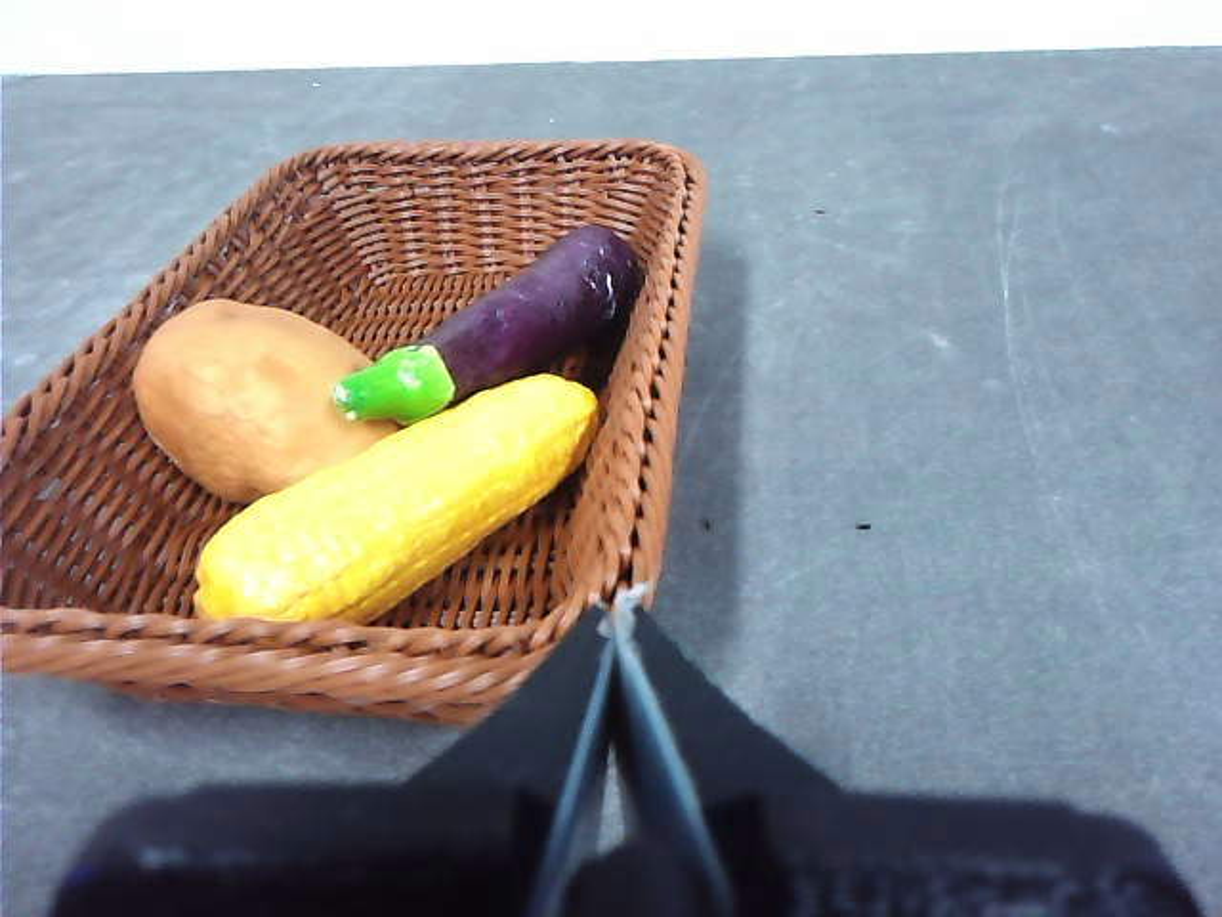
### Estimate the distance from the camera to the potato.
247 millimetres.

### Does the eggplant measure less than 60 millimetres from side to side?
Yes.

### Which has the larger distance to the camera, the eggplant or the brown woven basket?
The brown woven basket.

